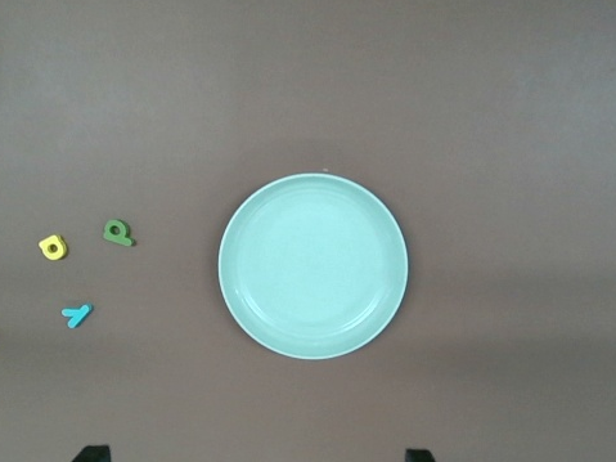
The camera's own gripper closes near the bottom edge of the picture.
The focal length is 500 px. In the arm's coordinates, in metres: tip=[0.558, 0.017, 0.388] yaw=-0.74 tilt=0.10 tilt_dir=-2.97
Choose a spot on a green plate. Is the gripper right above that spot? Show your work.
Green plate: pixel (313, 264)
Spot straight below the gripper: (302, 266)
Error right in the image: about 0.011 m
Error up in the image: about 0.002 m
Image right, in the arm's axes = (cos(yaw), sin(yaw)) = (cos(-0.74), sin(-0.74)) = (0.738, -0.674)
Image up, in the arm's axes = (-sin(yaw), cos(yaw)) = (0.674, 0.738)
Move = error right * image right + error up * image up = 0.011 * (0.738, -0.674) + 0.002 * (0.674, 0.738) = (0.009, -0.006) m
Goal = tip + move = (0.558, 0.017) + (0.009, -0.006) = (0.567, 0.011) m
Length of the move = sqrt(0.009^2 + (-0.006)^2) = 0.011 m
Lined up (within 0.02 m)? 0.011 < 0.02, so yes
